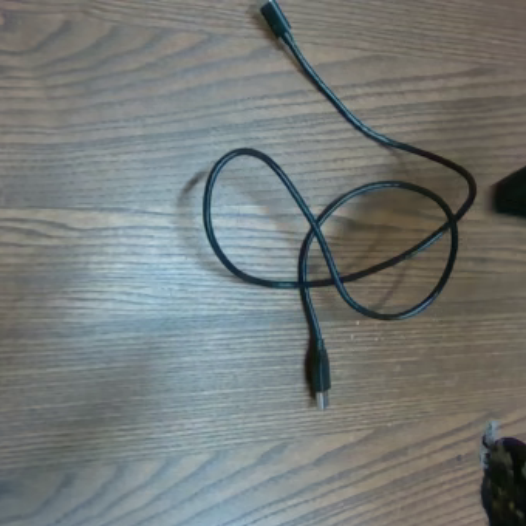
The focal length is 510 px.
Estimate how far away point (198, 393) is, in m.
0.33
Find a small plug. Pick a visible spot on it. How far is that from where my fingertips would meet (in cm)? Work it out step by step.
Where the fingertips would meet: pixel (240, 457), depth: about 9.5 cm
Small plug: pixel (317, 362), depth: about 35.3 cm
Forward = object depth - fingertip depth = 35.3 - 9.5 = 25.8 cm
Right of the fingertips: about 5.1 cm
Down from the fingertips: about 2.5 cm
Total distance = sqrt(forward^2 + right^2 + down^2) = sqrt(25.8^2 + 5.1^2 + 2.5^2) = 26.4 cm
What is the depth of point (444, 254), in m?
0.40
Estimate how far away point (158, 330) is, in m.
0.33
